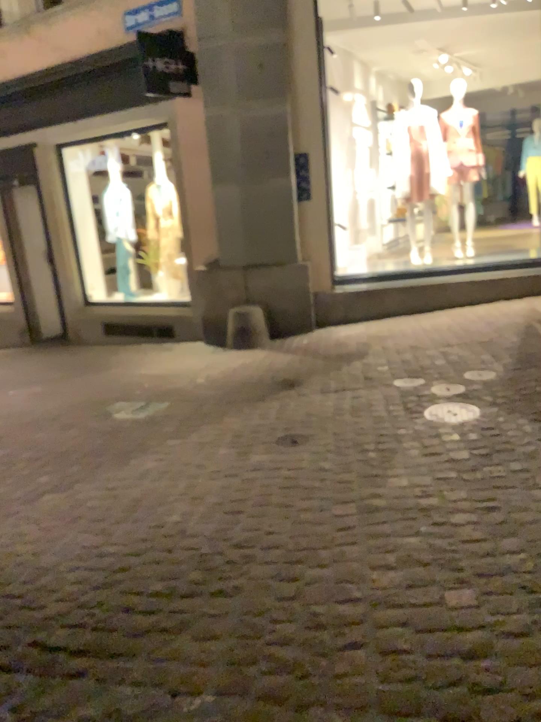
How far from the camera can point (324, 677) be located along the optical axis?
1644mm

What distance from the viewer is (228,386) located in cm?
474

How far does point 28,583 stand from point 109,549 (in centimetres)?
33

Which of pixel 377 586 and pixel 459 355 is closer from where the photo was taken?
pixel 377 586

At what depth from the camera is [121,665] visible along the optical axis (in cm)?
179

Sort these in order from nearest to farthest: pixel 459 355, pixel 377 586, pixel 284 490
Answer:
pixel 377 586 → pixel 284 490 → pixel 459 355

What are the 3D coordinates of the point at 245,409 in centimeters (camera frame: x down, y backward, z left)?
(38, -413, 16)

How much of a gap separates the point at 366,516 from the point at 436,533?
12.2 inches

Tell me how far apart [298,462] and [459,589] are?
1292 mm

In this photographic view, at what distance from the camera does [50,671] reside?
1817mm

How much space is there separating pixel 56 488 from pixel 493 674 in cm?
236

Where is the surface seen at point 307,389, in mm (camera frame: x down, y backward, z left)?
(259, -4352, -271)

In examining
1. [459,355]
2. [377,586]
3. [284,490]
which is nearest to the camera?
[377,586]

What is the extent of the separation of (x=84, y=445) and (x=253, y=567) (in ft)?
6.47

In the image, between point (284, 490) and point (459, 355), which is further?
point (459, 355)

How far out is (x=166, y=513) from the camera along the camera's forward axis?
275cm

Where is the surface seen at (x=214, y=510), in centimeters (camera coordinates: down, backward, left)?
(70, -272, 25)

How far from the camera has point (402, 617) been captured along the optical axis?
1834 mm

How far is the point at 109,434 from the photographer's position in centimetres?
400

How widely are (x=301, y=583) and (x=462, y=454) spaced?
122 centimetres

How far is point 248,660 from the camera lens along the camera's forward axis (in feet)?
5.73

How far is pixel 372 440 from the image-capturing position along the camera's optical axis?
3271 millimetres
